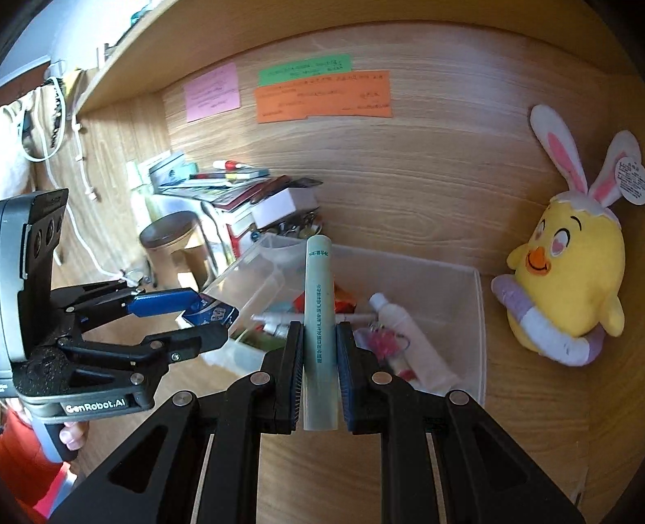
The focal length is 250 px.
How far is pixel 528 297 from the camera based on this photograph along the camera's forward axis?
0.179 m

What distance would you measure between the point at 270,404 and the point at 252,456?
0.021m

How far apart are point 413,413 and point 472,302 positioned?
19.6cm

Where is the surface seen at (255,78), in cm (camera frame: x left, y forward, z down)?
(10.1, 30.5, -28.3)

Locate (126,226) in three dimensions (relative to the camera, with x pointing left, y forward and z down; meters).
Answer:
(0.397, 0.398, -0.076)

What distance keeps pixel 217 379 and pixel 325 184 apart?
301 millimetres

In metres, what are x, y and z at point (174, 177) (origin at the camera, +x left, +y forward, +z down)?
(0.292, 0.422, -0.171)

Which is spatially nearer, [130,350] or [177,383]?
[130,350]

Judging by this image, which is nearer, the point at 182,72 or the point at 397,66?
the point at 397,66

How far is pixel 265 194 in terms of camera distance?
0.328 metres

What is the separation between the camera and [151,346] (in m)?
0.104

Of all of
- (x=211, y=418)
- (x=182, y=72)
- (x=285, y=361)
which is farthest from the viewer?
(x=182, y=72)

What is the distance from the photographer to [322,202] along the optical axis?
387 mm

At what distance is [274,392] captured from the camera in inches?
2.88

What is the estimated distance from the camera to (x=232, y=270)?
26.1 centimetres

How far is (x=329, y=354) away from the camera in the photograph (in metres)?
0.113

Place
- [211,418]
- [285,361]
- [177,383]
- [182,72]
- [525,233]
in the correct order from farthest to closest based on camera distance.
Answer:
[182,72], [525,233], [177,383], [285,361], [211,418]

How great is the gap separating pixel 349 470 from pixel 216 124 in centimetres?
52.3

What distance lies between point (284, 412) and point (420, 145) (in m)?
0.317

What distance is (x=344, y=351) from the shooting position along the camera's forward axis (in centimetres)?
9.6

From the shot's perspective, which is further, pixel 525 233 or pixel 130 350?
pixel 525 233

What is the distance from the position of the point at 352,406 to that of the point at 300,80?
371 millimetres

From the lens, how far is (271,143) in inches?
14.36
